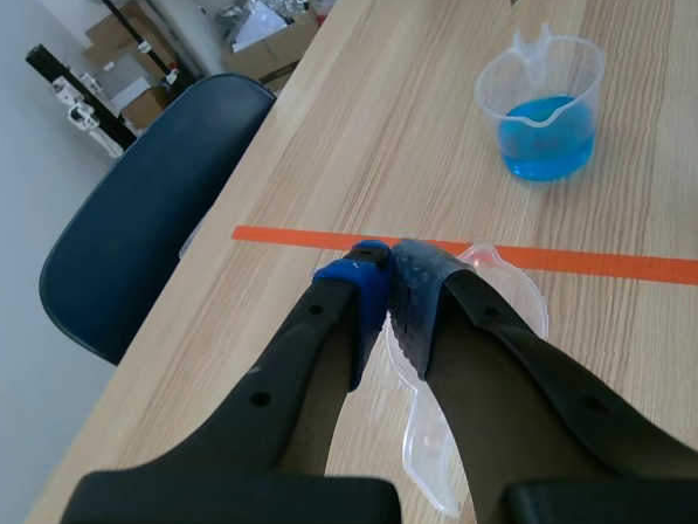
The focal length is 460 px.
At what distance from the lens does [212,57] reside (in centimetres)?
232.6

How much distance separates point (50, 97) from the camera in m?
1.791

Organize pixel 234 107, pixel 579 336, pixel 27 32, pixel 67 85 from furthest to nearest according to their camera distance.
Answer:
pixel 27 32 > pixel 67 85 > pixel 234 107 > pixel 579 336

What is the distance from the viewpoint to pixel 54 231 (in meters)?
1.605

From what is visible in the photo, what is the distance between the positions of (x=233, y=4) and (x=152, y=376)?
235.4 centimetres

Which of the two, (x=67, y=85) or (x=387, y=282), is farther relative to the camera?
(x=67, y=85)

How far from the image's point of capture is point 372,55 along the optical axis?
641 millimetres

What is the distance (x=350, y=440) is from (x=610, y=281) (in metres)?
0.226

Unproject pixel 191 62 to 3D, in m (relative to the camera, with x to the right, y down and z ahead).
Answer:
(-0.835, -1.056, 2.423)

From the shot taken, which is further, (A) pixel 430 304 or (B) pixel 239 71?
(B) pixel 239 71

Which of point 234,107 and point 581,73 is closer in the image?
point 581,73

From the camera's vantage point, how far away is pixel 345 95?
0.614m

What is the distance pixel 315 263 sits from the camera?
1.534 feet

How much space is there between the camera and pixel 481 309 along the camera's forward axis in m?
0.090

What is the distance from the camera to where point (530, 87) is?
1.331ft

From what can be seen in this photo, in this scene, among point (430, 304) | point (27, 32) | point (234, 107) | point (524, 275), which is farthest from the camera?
point (27, 32)

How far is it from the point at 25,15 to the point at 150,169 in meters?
1.830

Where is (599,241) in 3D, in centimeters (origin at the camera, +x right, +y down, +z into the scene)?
(19.3, -1.6, 35.3)

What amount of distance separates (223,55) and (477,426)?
2.522 m

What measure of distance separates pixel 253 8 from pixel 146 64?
57.8 cm

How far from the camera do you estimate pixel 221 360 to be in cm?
44.8

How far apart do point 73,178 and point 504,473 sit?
201.9cm

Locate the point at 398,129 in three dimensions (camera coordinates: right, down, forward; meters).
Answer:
(0.056, -0.152, 0.529)
